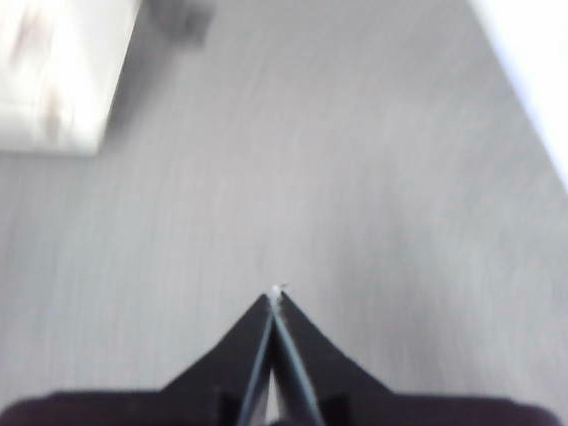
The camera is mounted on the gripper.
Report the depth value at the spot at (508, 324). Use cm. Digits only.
44.3
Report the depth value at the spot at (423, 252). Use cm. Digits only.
47.6
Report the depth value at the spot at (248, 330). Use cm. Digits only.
10.3
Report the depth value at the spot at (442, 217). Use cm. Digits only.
50.5
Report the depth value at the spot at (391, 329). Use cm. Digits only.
42.4
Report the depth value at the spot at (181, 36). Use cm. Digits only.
61.3
